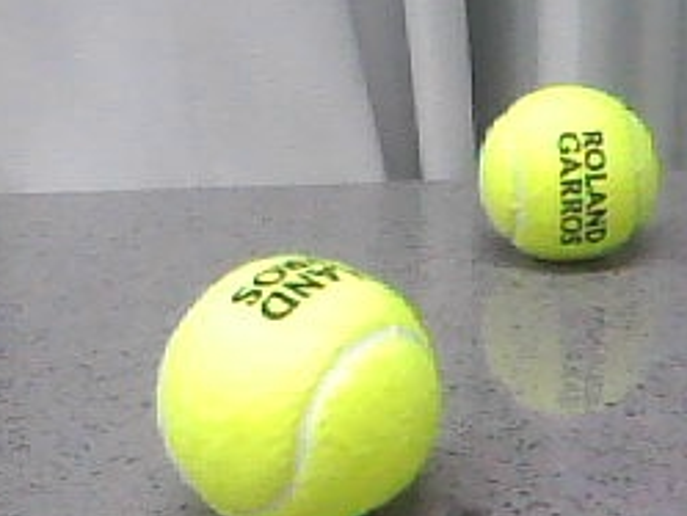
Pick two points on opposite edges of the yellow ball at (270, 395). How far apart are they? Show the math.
Physical size ≈ 6.8 cm
Endpoints: (155, 395), (442, 395)
Apparent size = 442 − 155 = 287 px
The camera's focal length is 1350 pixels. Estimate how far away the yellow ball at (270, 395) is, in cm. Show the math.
Depth = focal length × physical size / apparent size = 1350 × 6.8 / 287 = 32.0 cm
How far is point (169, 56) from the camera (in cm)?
64.4
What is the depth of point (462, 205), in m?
0.62
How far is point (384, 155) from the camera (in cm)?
66.9
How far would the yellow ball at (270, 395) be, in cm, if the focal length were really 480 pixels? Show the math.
Depth = focal length × physical size / apparent size = 480 × 6.8 / 287 = 11.4 cm
